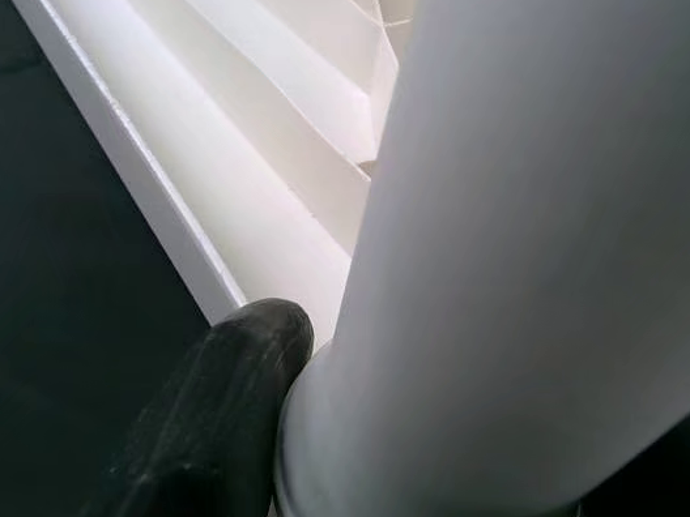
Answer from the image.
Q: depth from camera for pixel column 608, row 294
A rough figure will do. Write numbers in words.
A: five centimetres
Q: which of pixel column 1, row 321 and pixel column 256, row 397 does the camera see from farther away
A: pixel column 1, row 321
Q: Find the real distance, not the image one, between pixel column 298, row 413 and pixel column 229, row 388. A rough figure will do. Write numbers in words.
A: one centimetre
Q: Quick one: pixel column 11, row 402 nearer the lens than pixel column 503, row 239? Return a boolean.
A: false
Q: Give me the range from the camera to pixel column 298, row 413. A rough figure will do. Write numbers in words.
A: seven centimetres
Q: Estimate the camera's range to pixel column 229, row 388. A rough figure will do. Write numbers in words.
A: six centimetres
